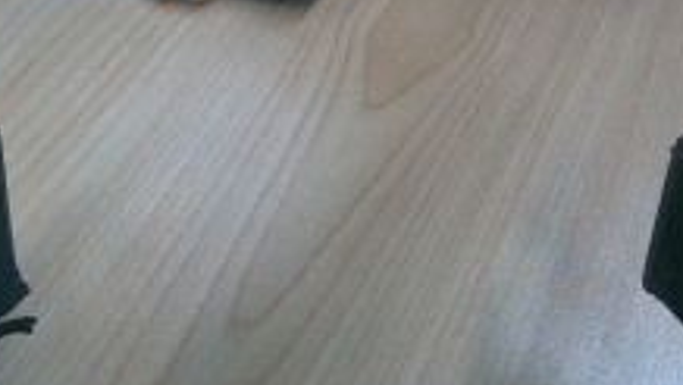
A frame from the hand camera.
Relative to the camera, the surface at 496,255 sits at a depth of 14 centimeters.
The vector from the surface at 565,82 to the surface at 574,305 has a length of 6 centimeters.
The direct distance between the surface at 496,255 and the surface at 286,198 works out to 4 centimeters.
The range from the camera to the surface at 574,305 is 13 centimeters.
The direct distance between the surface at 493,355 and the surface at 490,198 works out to 3 centimeters.
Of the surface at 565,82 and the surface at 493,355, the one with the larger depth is the surface at 565,82.
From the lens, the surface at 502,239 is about 14 centimeters away.
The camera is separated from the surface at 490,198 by 14 centimeters.
